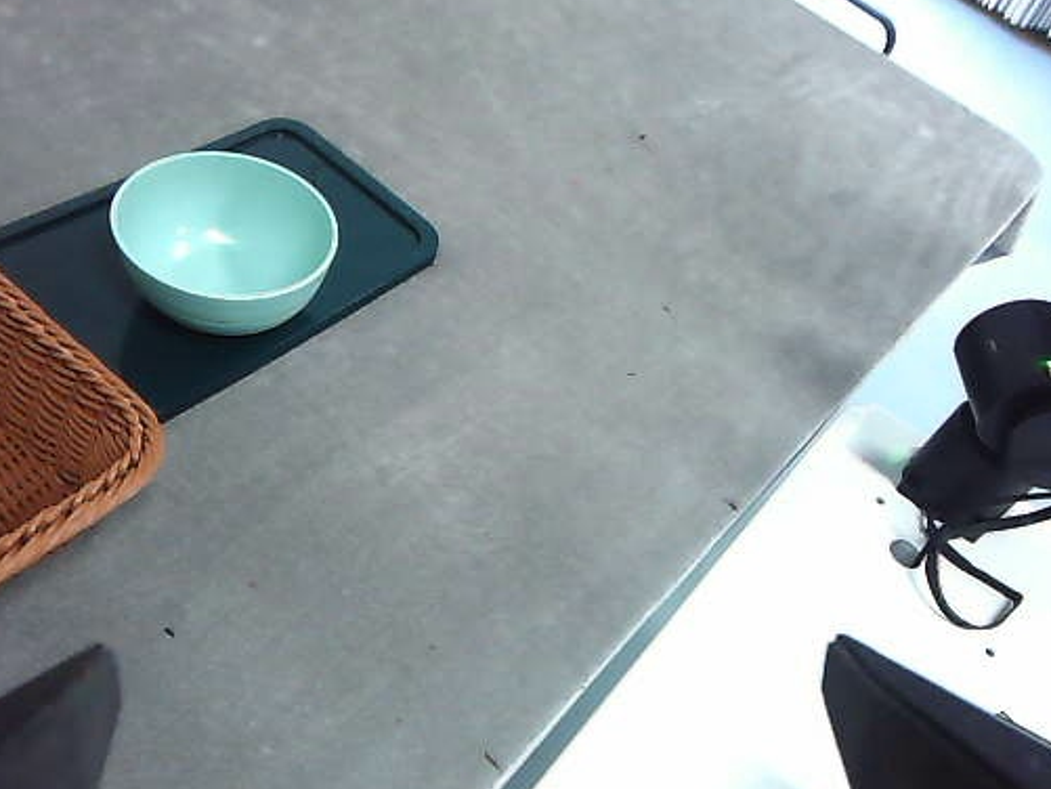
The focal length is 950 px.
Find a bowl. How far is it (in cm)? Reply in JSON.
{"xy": [223, 236], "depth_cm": 58.7}
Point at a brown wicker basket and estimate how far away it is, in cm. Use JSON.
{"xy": [66, 441], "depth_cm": 45.5}
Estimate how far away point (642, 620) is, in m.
0.499
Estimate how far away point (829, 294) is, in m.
0.711
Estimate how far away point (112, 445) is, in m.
0.431
